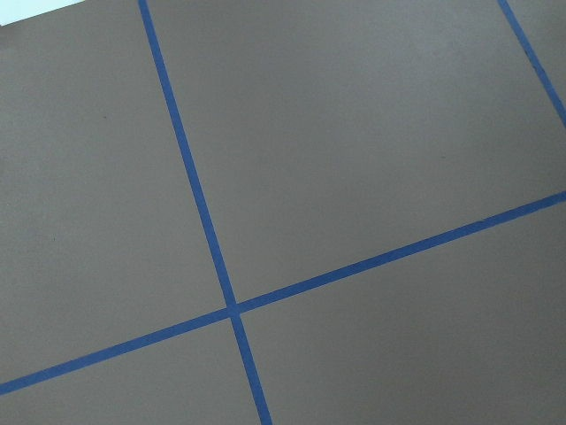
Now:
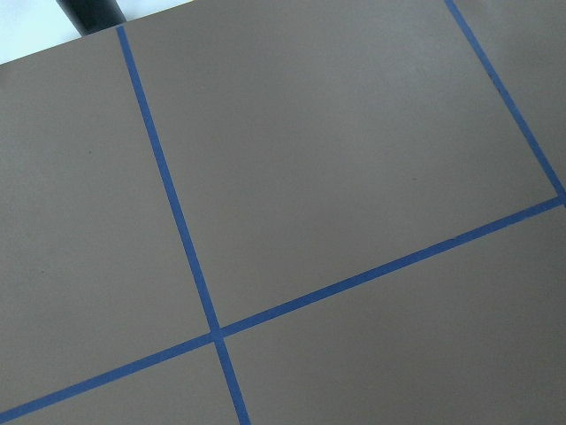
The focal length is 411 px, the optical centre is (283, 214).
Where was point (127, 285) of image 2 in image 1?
[142, 256]
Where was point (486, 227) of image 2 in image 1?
[517, 210]
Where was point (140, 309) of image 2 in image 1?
[154, 281]
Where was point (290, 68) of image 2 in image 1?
[316, 37]
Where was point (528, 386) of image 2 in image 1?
[554, 375]
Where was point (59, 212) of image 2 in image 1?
[72, 178]
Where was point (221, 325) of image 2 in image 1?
[238, 300]
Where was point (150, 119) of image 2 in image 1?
[169, 85]
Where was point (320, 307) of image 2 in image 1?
[341, 286]
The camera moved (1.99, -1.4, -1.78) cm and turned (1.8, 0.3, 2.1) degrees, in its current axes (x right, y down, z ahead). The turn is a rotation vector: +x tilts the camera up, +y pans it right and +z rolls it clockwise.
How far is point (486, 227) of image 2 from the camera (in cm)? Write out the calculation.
In image 1: (517, 210)
Lens distortion: small
With the camera's turn undone = (517, 210) rotated by (-1.8, -0.3, -2.1) degrees = (514, 214)
Shift in x = 514 - 486 = 28 px
Pixels from centre = 514 - 283 = 231 px
Depth = (focal length * move right - pixels from centre * move ahead) / shift = (411 * 1.99 - 231 * (-1.78)) / 28 = (817.89 - (-411.18)) / 28 = 1229.07 / 28 = 43.9 cm
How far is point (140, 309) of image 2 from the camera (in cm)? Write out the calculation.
In image 1: (154, 281)
Lens distortion: small
With the camera's turn undone = (154, 281) rotated by (-1.8, -0.3, -2.1) degrees = (154, 299)
Shift in x = 154 - 140 = 14 px
Pixels from centre = 154 - 283 = -129 px
Depth = (focal length * move right - pixels from centre * move ahead) / shift = (411 * 1.99 - (-129) * (-1.78)) / 14 = (817.89 - 229.62) / 14 = 588.27 / 14 = 42.0 cm
